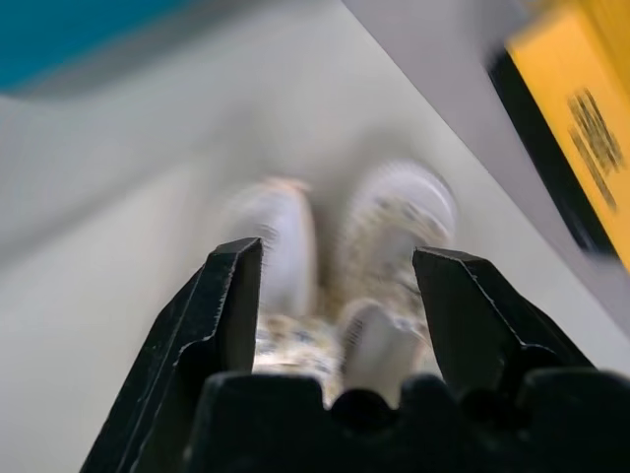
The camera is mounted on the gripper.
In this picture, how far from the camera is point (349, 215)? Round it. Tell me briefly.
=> It's about 26 centimetres away.
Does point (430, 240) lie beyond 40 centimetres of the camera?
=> no
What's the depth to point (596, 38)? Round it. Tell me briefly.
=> The depth is 23 centimetres.
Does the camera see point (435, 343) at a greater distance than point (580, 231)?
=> no
